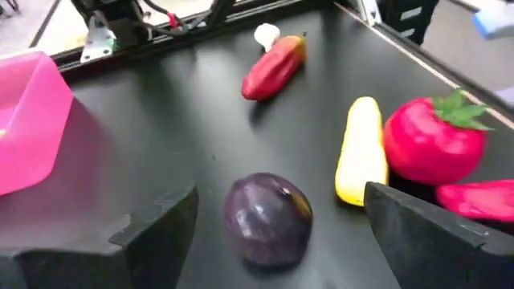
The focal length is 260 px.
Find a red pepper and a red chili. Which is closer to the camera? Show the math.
Red pepper: pixel (483, 200), depth ≈ 17.7 cm
Red chili: pixel (273, 67), depth ≈ 32.3 cm
Compare the depths: 17.7 < 32.3
Closer to the camera: red pepper
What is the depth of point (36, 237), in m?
0.243
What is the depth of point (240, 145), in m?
0.282
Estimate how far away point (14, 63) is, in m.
0.348
